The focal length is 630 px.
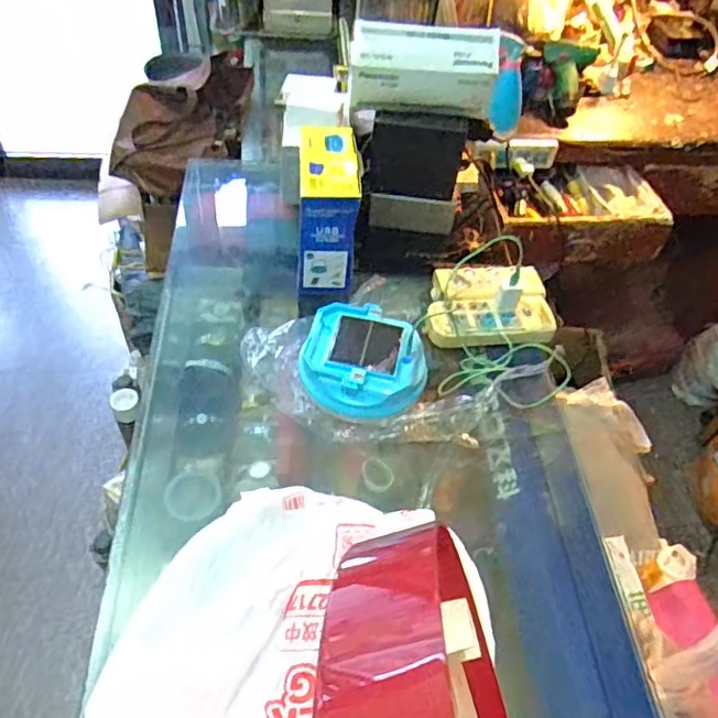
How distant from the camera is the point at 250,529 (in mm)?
726

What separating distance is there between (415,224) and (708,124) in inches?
35.61

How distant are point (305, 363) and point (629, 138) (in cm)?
106.7

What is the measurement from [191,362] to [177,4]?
1573 mm

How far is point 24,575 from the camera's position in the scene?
1474 mm

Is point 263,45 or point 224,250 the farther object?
point 263,45

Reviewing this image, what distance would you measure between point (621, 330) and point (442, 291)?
1224mm

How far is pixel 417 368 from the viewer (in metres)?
0.875

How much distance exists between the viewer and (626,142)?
1460 millimetres

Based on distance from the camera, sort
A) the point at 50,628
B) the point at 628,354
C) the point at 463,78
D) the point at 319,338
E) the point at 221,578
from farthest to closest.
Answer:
the point at 628,354, the point at 50,628, the point at 463,78, the point at 319,338, the point at 221,578

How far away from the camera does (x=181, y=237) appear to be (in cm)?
114.2

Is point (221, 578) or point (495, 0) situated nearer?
point (221, 578)

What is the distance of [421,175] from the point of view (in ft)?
3.495

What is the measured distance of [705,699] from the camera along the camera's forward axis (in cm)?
89.3

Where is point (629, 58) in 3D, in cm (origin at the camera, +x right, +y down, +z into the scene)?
(71.5, -79.3, 165.6)

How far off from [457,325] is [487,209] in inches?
14.34

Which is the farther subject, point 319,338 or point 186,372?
point 186,372

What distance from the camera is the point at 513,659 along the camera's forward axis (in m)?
0.733

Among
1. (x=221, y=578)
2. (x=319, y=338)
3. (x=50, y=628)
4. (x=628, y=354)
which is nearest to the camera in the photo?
(x=221, y=578)

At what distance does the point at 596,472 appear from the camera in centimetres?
119.1

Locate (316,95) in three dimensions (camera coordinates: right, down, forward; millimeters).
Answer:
(-77, -480, 1140)

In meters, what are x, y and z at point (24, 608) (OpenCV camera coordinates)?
(-0.758, 0.566, 1.420)

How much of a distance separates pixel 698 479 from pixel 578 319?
60.4 centimetres
